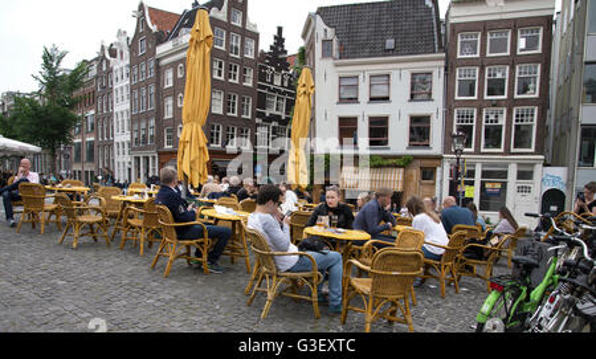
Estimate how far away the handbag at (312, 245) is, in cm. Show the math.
Endpoints: (298, 243), (327, 246)
Real size ~ 33.7 cm
Apparent size = sqrt((327 - 298)**2 + (246 - 243)**2) = 29 px
Focal length ~ 340 px
Depth = focal length * real size / apparent size = 340 * 33.7 / 29 = 395.1 cm
